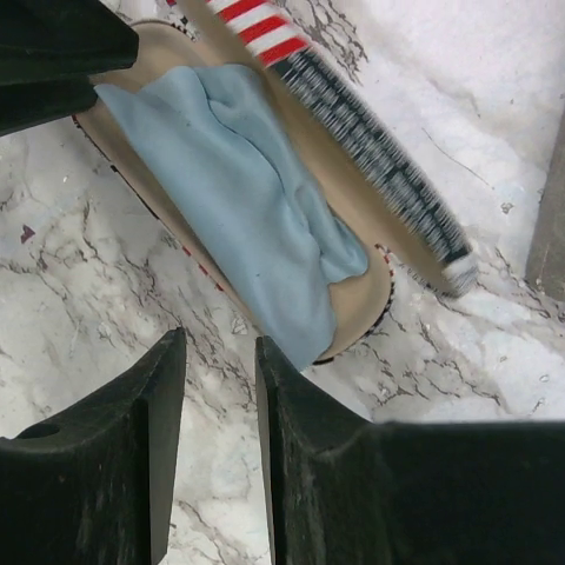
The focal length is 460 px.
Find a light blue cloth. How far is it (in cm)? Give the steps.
Location: (203, 126)
Edge pixels: (167, 73), (330, 301)
Apparent span = √((330 − 167)² + (301 − 73)²) = 280 px
True span ≈ 11.1 cm
Depth = focal length × true span / apparent span = 460 × 11.1 / 280 = 18.2 cm
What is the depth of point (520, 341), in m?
0.195
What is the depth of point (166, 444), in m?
0.110
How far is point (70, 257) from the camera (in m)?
0.228
